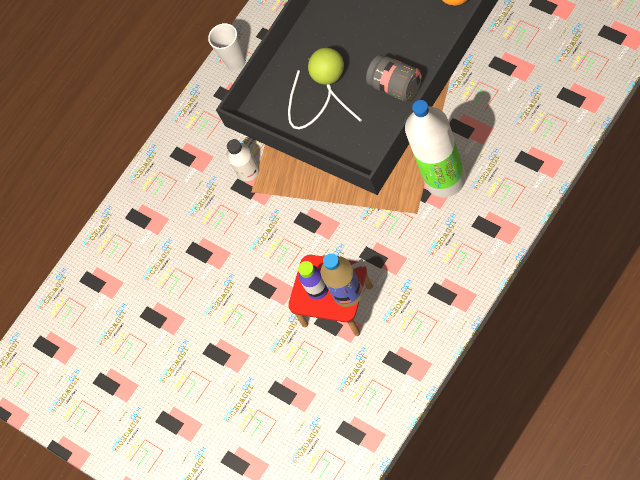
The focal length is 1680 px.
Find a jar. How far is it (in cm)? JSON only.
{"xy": [393, 77], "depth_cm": 359.5}
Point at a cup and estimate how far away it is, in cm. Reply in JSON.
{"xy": [227, 46], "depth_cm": 368.3}
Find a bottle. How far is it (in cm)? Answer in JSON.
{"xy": [312, 280], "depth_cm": 332.0}
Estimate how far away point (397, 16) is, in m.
3.745
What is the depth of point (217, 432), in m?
3.423
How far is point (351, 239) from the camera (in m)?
3.540
